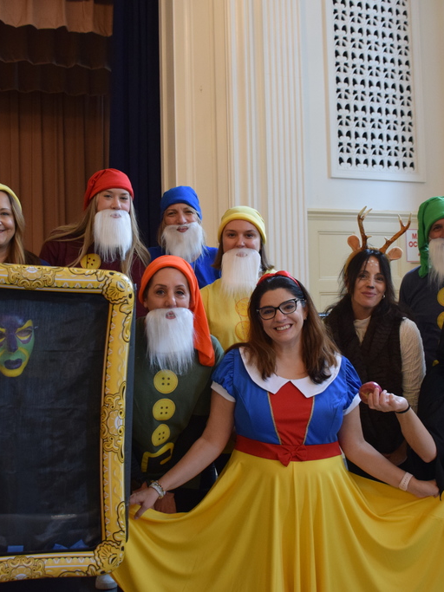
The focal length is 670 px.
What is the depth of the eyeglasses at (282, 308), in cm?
214.8
